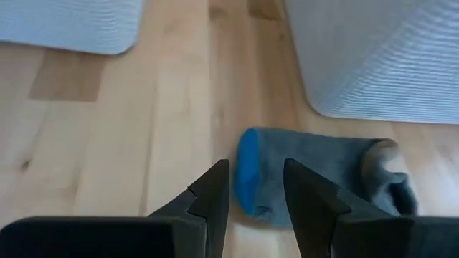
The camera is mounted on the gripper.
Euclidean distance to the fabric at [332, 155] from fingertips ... 0.107 m
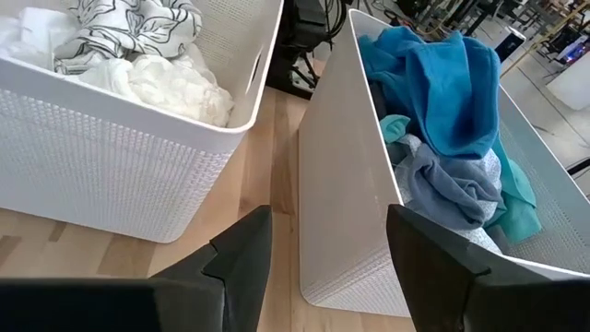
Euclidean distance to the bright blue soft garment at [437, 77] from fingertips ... 0.304 m
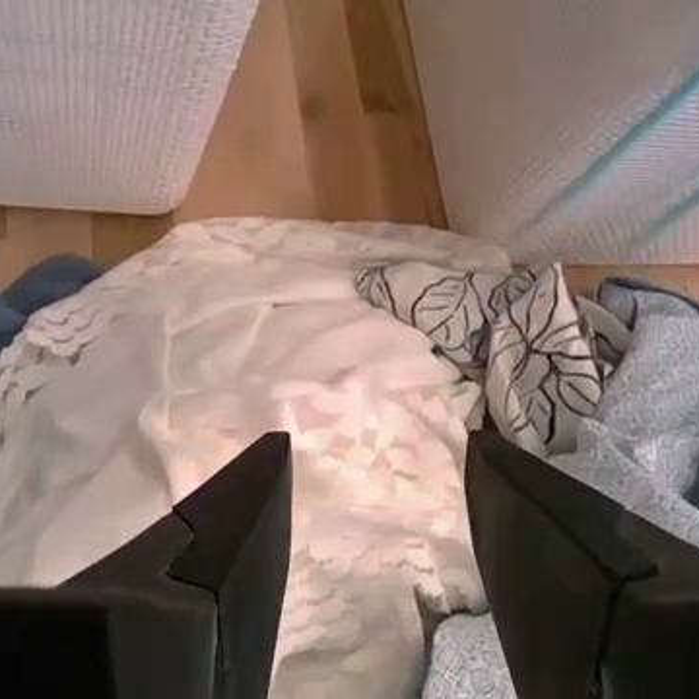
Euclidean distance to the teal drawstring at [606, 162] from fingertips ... 0.231 m
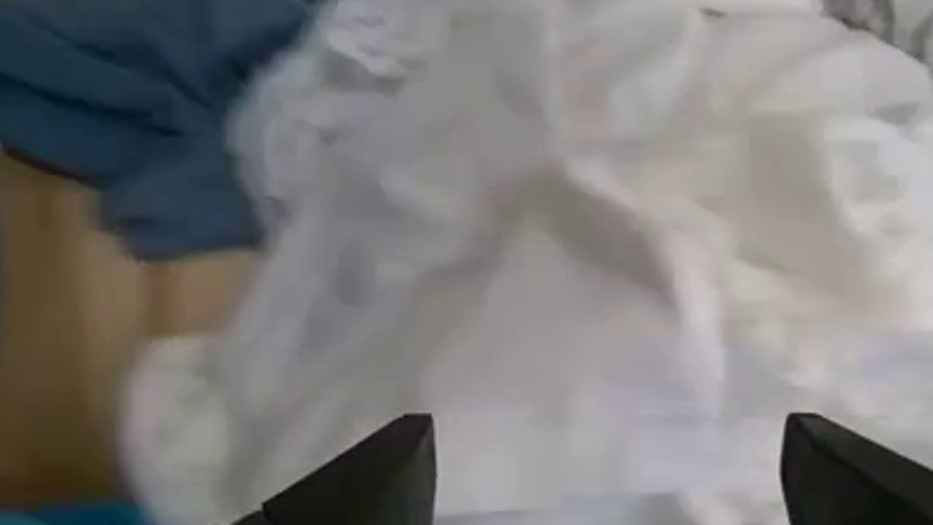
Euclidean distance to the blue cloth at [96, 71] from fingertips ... 0.190 m
